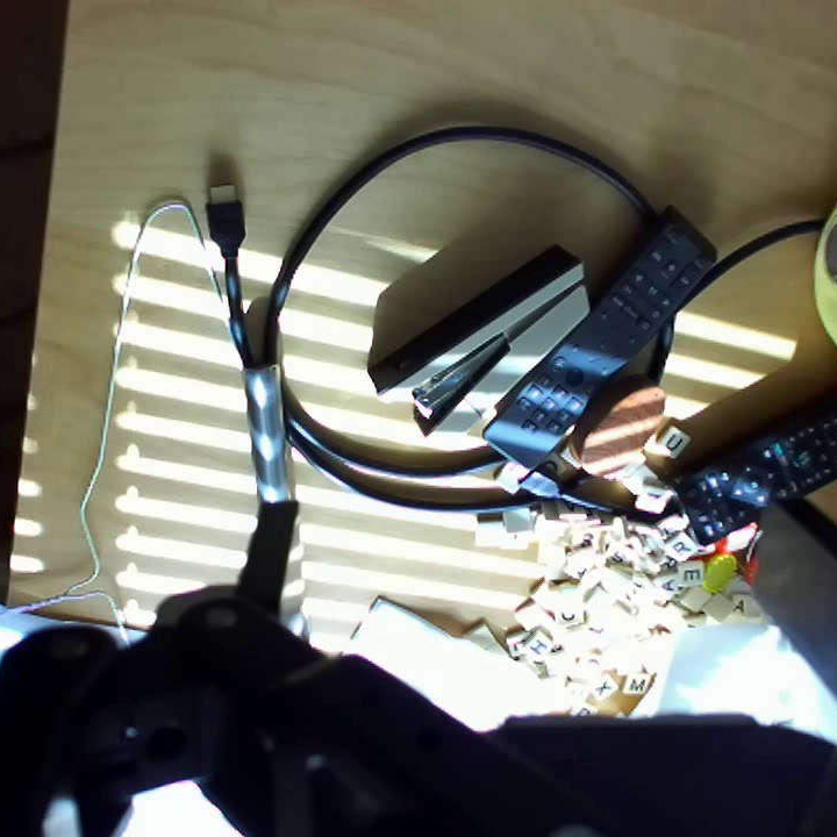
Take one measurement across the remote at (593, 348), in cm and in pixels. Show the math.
Actual size ≈ 17.6 cm
Edges: (503, 454), (695, 231)
Size in the image = √((695 − 503)² + (454 − 231)²) = 294 px
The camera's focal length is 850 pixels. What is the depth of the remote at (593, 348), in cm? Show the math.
Distance from the camera = focal length × actual size / size in the image = 850 × 17.6 / 294 = 50.9 cm
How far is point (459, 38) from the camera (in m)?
0.468
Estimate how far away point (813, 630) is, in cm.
13.9
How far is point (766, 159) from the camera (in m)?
0.518
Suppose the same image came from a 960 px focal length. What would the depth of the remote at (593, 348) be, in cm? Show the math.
Distance from the camera = focal length × actual size / size in the image = 960 × 17.6 / 294 = 57.5 cm
